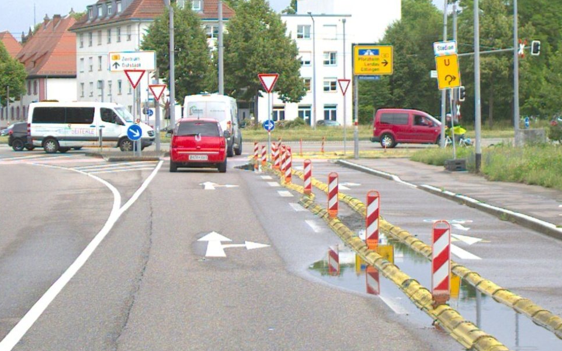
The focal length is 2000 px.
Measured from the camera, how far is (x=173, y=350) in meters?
12.6

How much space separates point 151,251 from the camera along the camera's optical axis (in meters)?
21.7

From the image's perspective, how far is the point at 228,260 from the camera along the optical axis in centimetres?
2025

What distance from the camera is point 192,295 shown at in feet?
53.7

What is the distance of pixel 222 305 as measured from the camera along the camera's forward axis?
1564cm

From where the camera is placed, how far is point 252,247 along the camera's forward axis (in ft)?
72.3

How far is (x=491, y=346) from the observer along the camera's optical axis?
13292mm

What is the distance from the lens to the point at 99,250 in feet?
71.8

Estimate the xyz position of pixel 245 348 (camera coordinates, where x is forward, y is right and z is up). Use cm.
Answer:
(1285, -23, -111)

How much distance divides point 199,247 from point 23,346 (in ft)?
30.1

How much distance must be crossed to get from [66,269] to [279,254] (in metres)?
2.89

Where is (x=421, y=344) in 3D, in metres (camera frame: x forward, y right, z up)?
(13.21, 0.92, -1.11)

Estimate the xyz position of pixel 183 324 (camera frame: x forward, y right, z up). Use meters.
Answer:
(14.17, -0.69, -1.05)

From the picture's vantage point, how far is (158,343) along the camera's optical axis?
42.7 feet

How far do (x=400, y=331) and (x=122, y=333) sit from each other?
199 centimetres
